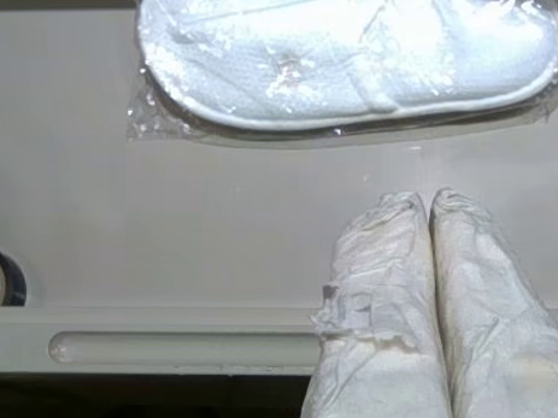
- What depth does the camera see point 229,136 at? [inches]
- Roughly 20.8 inches.
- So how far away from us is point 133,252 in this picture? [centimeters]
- About 51.4 centimeters.
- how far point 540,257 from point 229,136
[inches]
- About 8.5 inches apart.
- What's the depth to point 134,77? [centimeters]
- I'd say 55.1 centimeters.
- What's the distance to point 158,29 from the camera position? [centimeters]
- The depth is 52.2 centimeters.
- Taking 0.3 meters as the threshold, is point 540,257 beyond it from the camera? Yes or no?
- yes
